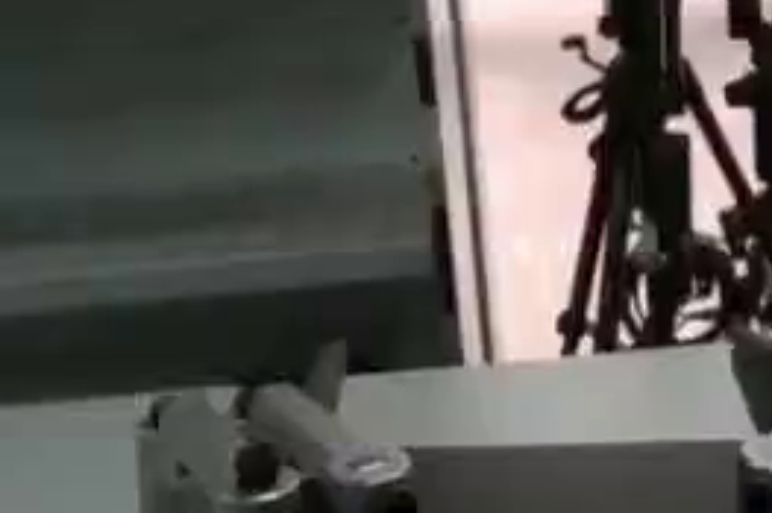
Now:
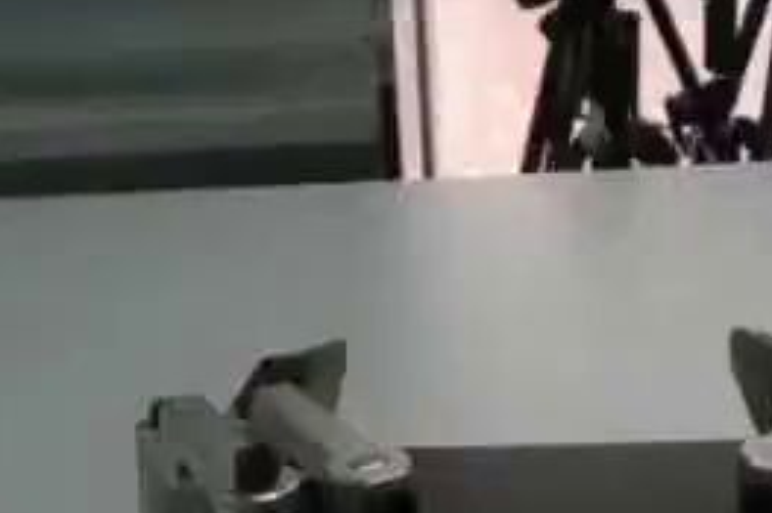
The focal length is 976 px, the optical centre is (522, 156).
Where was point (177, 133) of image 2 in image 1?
[233, 275]
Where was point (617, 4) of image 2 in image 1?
[667, 127]
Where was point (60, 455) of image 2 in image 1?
out of view
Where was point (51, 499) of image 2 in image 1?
out of view
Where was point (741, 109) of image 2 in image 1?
out of view
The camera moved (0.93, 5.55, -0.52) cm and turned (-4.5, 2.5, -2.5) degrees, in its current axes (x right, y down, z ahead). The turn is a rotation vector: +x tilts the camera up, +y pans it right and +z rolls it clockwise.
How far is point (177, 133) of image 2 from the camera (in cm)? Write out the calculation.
In image 1: (233, 275)
Lens distortion: small
Corrected for the turn = (233, 275) rotated by (4.5, -2.5, 2.5) degrees = (185, 185)
Parallax in y = 185 − 133 = 52 px
Pixels from centre = 185 − 156 = 29 px
Depth = (focal length × move down − pixels from centre × move ahead) / parallax = (976 × 5.55 − 29 × (-0.52)) / 52 = (5416.8 − (-15.08)) / 52 = 5431.88 / 52 = 104.5 cm
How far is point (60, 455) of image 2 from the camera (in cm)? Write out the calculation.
In image 1: out of view, so can't triangulate
Depth ≈ 29.6 cm
